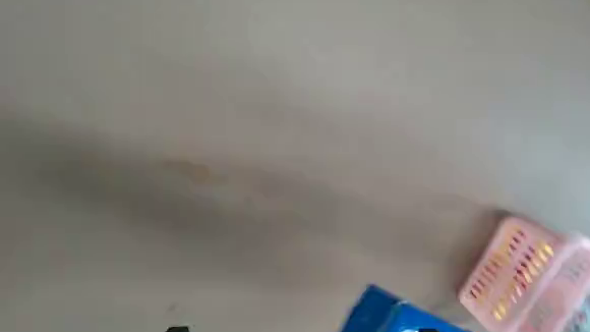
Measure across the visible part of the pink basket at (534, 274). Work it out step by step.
Real size: about 23.0 cm
Edges: (484, 253), (575, 308)
Apparent size = sqrt((575 - 484)^2 + (308 - 253)^2) = 106 px
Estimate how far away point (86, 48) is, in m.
0.375
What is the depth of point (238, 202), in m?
0.524
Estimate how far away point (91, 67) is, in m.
0.383
